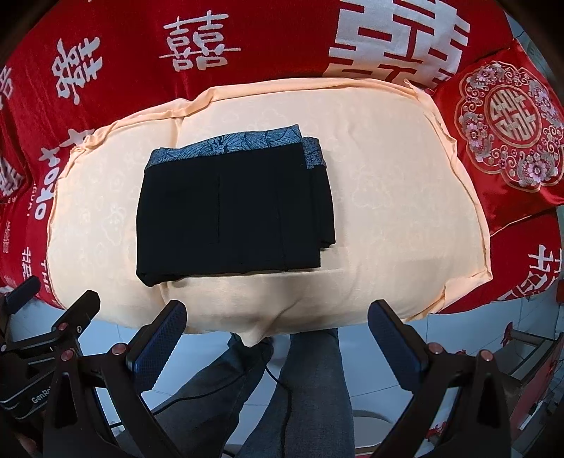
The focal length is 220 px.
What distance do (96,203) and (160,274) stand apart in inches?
11.69

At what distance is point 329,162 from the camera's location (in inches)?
13.41

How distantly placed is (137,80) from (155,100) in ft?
0.25

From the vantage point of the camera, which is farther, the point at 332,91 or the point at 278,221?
the point at 332,91

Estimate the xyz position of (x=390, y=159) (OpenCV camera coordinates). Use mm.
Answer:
(204, -147, 335)

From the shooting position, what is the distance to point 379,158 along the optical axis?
33.6cm

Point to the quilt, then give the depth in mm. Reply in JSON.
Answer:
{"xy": [387, 211], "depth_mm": 319}

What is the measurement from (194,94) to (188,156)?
0.824ft

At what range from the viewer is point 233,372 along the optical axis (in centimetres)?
42.9

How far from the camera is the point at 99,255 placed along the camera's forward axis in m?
0.35

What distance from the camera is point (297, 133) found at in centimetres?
25.5

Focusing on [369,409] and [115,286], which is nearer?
[115,286]

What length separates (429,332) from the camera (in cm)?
73.7

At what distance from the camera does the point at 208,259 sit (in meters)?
0.27

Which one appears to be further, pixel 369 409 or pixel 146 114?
pixel 369 409

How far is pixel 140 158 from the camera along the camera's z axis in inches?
15.24

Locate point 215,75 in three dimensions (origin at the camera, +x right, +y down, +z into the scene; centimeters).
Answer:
(-13.2, -35.3, 35.3)

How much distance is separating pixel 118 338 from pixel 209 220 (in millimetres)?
1052

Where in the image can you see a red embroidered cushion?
(510,134)
